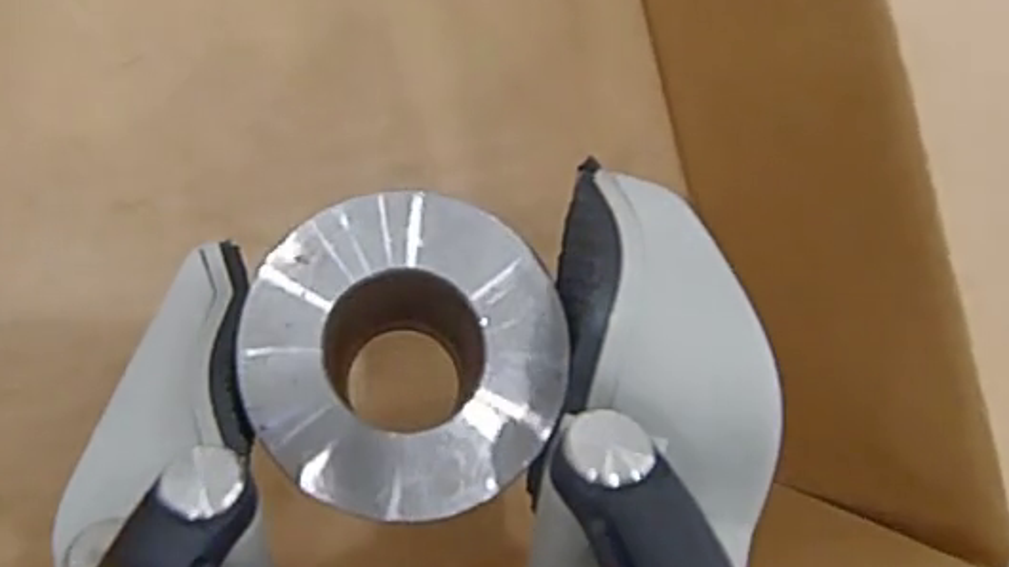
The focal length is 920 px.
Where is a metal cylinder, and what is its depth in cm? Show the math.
Pixel: (446, 246)
Opposite edges: (402, 191), (402, 522)
Apparent span = 522 - 191 = 331 px
Real span ≈ 4.1 cm
Distance from the camera = focal length · real span / apparent span = 920 · 4.1 / 331 = 11.4 cm
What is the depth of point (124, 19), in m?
0.181
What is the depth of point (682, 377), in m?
0.100
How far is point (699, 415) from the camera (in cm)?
9.8
